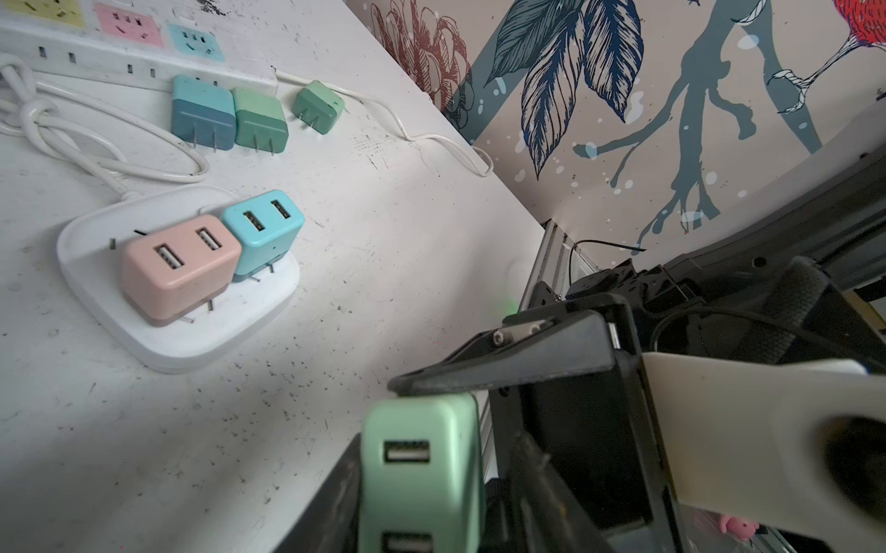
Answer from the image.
Operator: If a vertical line through the gripper splits the frame and I delete the piece lacking the white square socket block @ <96, 225>, is it the right or left piece that gets deleted?
Robot: Right.
Operator: Should the camera swing right or left to bring the white square socket block @ <96, 225> toward the centre of the view?
Robot: Left.
Operator: Adding atmospheric haze in post, where far objects fade toward gray, which of the white square socket block @ <96, 225> or the plug @ <422, 469> would fade more toward gray?
Robot: The white square socket block.
